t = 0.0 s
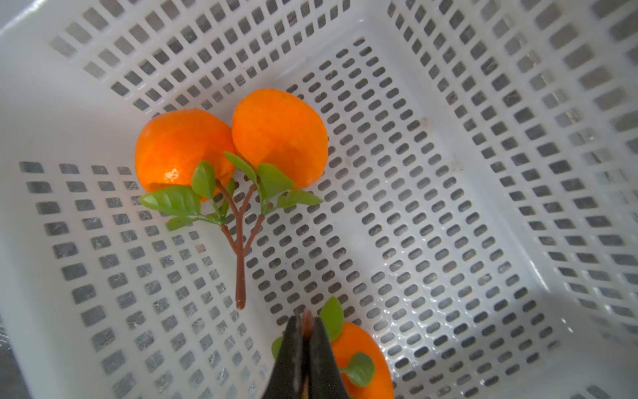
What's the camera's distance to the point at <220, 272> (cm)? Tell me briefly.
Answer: About 16.6 centimetres.
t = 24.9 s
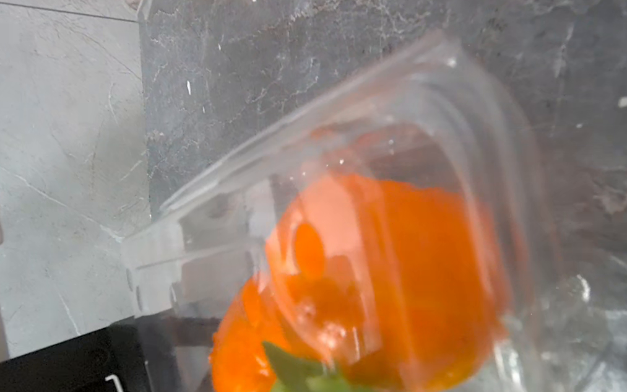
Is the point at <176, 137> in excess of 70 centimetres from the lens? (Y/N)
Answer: N
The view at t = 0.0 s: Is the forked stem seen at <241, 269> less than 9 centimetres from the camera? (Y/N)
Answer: N
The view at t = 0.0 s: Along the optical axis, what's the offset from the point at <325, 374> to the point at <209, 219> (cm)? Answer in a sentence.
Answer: It's 7.5 centimetres deeper.
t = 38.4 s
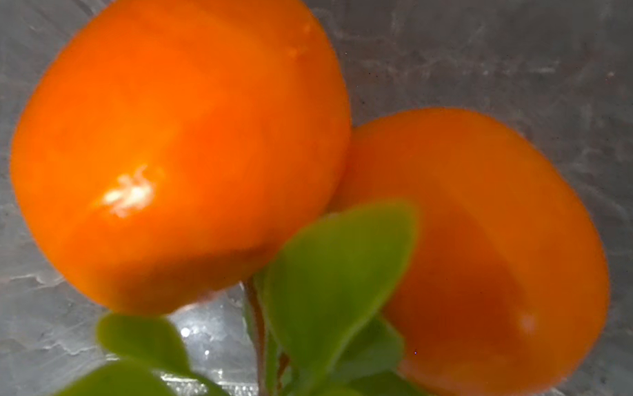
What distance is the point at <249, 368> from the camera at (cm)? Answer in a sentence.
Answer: It's roughly 13.6 centimetres from the lens.
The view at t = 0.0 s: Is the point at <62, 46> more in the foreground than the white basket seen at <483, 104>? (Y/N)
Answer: Y
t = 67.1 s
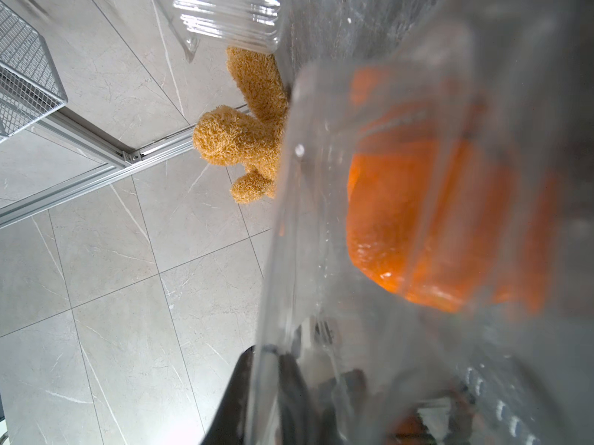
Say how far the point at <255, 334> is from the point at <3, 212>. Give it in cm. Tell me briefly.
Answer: ~73.5 centimetres
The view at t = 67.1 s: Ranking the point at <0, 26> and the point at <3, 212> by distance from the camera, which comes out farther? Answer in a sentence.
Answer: The point at <3, 212> is further away.
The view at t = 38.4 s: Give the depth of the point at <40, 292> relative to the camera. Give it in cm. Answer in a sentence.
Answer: It's 13.5 centimetres away.
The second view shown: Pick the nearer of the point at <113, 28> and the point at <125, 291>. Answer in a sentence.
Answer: The point at <113, 28> sits closer.
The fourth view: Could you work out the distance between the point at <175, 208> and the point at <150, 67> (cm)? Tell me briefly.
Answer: Straight line: 30.9 centimetres.
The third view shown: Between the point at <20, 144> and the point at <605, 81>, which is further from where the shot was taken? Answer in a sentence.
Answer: The point at <605, 81> is more distant.
